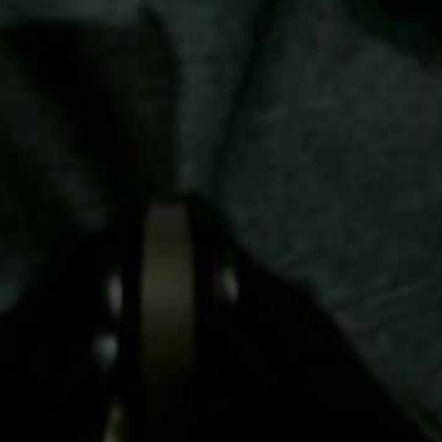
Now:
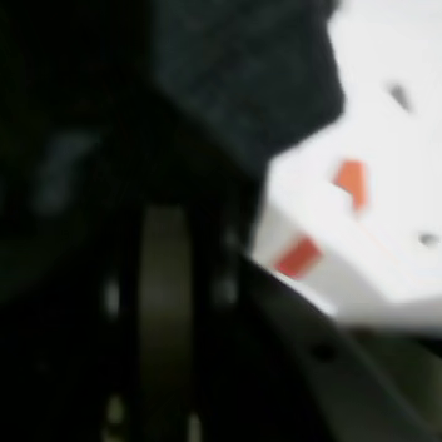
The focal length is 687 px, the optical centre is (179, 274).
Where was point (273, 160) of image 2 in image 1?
out of view
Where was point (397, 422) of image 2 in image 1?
on the gripper
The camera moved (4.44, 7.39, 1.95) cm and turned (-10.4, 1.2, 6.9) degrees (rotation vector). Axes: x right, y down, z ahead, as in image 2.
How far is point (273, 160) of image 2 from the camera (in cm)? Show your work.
Match in image 1: out of view, so can't triangulate
Depth by eye ≈ 13.6 cm
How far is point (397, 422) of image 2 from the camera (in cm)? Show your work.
Match in image 1: it moves with the camera, so can't triangulate
Depth by eye ≈ 7.1 cm
